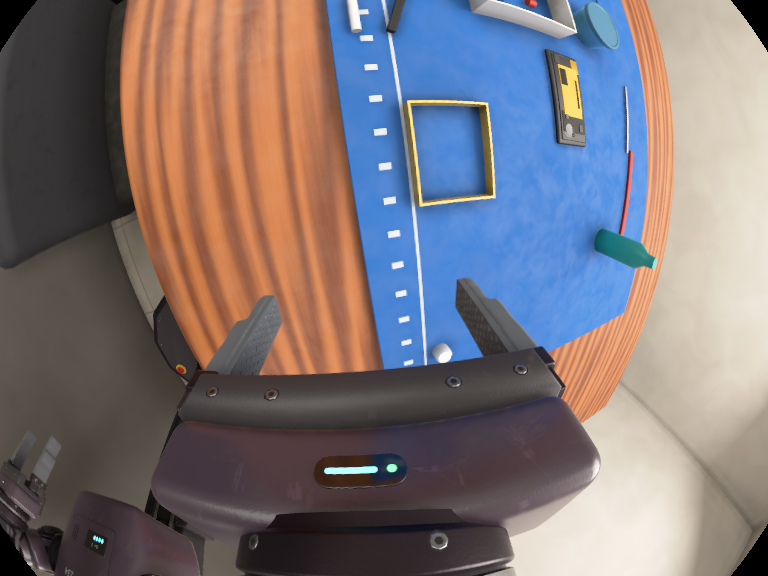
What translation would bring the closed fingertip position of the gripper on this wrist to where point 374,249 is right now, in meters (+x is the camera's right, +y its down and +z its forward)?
(-0.001, -0.057, 0.181)

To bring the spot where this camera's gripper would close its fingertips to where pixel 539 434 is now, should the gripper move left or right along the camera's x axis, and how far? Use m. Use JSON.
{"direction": "right", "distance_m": 0.046}

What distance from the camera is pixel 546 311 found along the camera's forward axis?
18.52 inches

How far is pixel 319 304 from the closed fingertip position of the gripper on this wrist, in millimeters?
223

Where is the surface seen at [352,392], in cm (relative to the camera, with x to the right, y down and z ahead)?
(-0.8, 2.8, 6.8)

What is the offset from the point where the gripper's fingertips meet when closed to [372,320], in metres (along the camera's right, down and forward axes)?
(-0.006, 0.040, 0.237)

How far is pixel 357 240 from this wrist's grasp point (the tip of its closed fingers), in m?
0.197

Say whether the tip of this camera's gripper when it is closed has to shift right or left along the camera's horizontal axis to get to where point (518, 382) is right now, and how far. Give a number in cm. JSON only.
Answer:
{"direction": "right", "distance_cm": 4.7}

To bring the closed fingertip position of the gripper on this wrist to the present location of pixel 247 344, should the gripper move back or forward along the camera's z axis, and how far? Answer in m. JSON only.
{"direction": "back", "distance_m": 0.050}

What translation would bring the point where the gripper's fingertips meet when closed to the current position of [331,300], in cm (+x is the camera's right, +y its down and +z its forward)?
(-6.2, 0.9, 20.9)

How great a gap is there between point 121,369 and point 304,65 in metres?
1.276

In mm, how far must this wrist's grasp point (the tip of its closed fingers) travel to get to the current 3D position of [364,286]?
213

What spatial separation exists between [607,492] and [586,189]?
2.099 m

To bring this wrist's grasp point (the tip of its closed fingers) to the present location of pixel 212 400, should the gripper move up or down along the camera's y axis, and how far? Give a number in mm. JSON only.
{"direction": "down", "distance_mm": 25}

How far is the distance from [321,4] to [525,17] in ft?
0.936

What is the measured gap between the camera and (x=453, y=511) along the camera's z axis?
0.037 m

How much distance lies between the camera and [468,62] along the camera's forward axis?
0.261 m

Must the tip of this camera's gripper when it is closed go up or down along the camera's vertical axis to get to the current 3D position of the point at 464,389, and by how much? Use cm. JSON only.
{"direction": "down", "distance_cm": 1.9}

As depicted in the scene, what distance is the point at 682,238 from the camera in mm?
1061

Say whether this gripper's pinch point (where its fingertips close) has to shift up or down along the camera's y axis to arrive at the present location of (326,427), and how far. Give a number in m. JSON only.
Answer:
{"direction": "down", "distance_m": 0.026}
